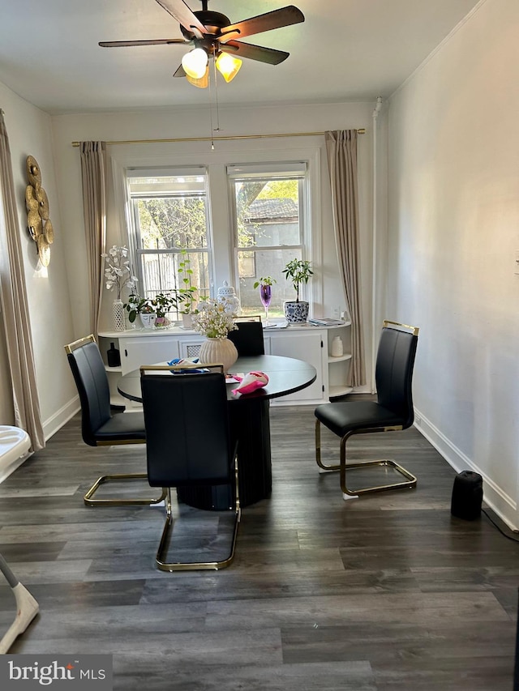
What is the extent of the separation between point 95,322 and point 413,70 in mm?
3473

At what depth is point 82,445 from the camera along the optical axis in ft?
12.2

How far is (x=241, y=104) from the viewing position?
4254 millimetres

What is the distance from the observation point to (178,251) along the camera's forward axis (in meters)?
4.66

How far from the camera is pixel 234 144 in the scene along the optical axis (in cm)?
441

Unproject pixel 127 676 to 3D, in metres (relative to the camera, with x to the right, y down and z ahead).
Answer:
(-0.46, 1.15, 1.63)

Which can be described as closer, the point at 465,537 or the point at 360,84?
the point at 465,537

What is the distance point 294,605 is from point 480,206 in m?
2.28

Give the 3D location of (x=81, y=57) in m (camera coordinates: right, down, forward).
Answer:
(-1.18, -1.91, 3.11)

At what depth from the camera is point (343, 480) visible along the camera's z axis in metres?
2.74

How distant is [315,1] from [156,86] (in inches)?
64.7

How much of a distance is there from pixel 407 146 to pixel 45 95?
2984 mm

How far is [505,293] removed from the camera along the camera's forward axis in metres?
2.40

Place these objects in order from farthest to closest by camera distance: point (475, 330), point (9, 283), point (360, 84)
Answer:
point (360, 84)
point (9, 283)
point (475, 330)

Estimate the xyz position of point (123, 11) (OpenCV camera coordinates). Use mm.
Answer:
(-744, -1829, 2564)

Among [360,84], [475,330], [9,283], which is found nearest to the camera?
[475,330]

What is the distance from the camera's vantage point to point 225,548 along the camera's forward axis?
2.31m

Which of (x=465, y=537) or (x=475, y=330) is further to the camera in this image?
(x=475, y=330)

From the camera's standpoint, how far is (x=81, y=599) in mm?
2010

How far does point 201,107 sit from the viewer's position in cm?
428

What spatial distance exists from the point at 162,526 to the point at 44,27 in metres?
2.91

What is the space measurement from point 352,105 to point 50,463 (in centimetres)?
401
